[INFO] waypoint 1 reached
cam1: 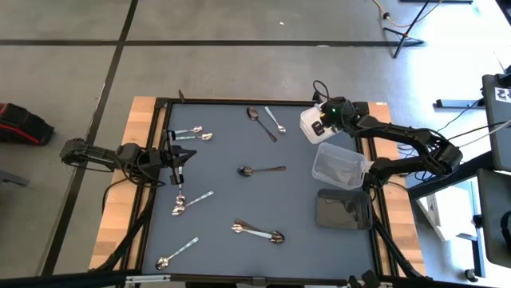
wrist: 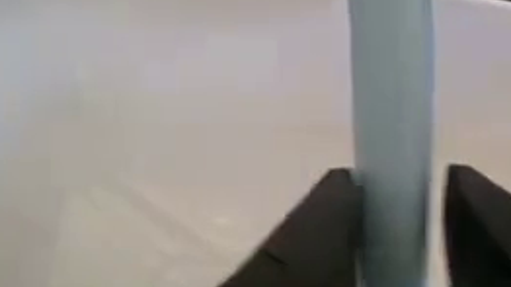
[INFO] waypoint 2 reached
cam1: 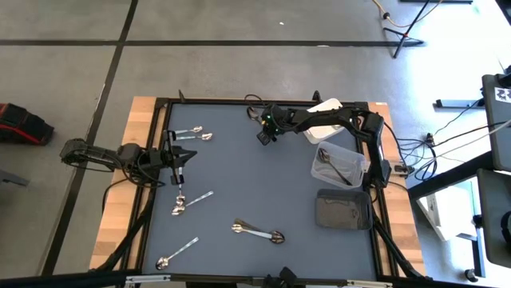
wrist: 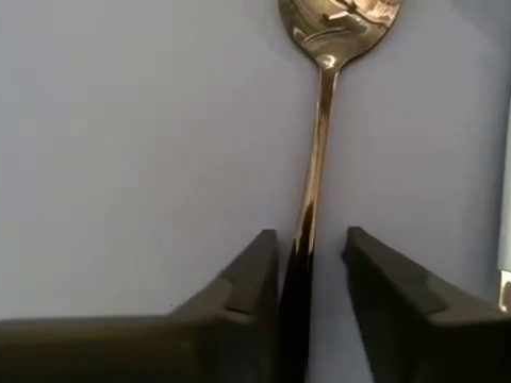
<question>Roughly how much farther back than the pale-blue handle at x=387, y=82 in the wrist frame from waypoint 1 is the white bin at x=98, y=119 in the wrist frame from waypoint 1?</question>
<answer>8.8 cm</answer>
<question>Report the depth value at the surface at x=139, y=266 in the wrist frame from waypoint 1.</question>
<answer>17.6 cm</answer>
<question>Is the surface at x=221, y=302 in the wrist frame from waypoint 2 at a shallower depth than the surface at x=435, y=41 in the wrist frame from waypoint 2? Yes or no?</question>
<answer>Yes</answer>
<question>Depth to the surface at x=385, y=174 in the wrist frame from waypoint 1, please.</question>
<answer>9.2 cm</answer>
